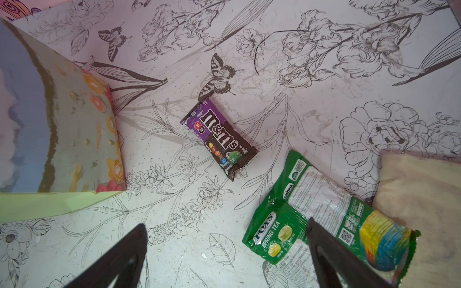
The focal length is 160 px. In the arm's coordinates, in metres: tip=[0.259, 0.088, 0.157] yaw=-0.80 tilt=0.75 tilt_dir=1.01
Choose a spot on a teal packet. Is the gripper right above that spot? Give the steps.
Teal packet: pixel (303, 196)
Spot straight below the gripper: (248, 206)
Error right in the image ~ 0.070 m
Error up in the image ~ 0.016 m
Image right, in the arm's axes = (cos(yaw), sin(yaw)) = (cos(-0.80), sin(-0.80)) = (0.697, -0.717)
Image up, in the arm's axes = (-sin(yaw), cos(yaw)) = (0.717, 0.697)
Move = error right * image right + error up * image up = 0.070 * (0.697, -0.717) + 0.016 * (0.717, 0.697) = (0.060, -0.039) m
New position = tip + move = (0.259, 0.088) + (0.060, -0.039) = (0.319, 0.049) m
Distance to move = sqrt(0.060**2 + (-0.039)**2) = 0.072 m
Lined up (within 0.02 m)? 0.072 >= 0.02, so no
